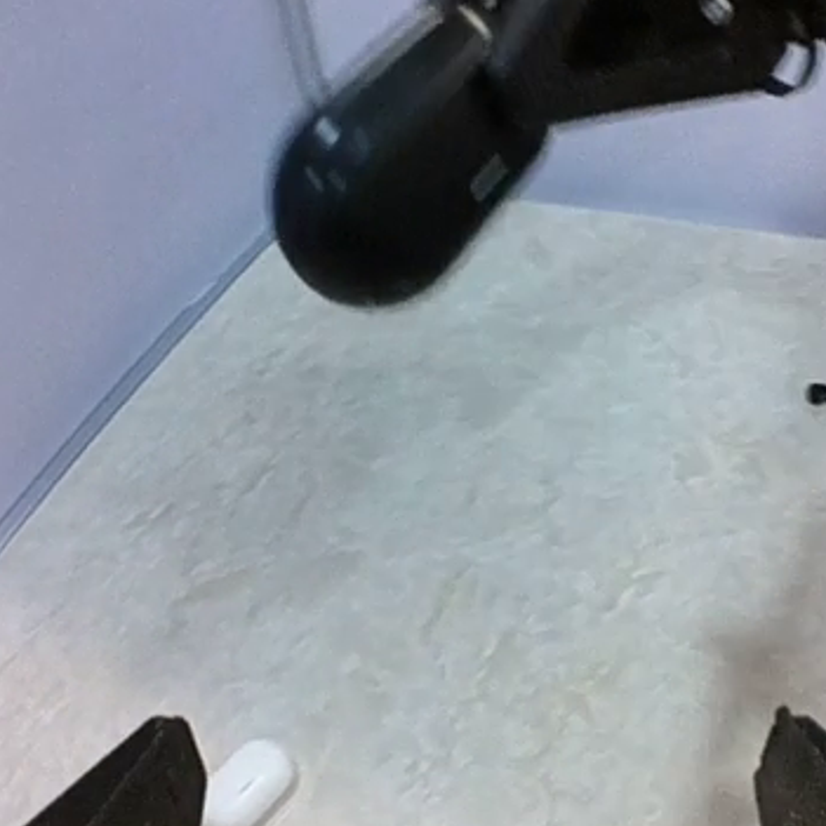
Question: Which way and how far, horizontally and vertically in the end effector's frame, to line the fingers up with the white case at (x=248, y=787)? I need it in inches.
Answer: It's 5 inches left and 12 inches down.

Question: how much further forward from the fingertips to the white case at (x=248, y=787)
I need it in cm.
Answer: 20 centimetres more.

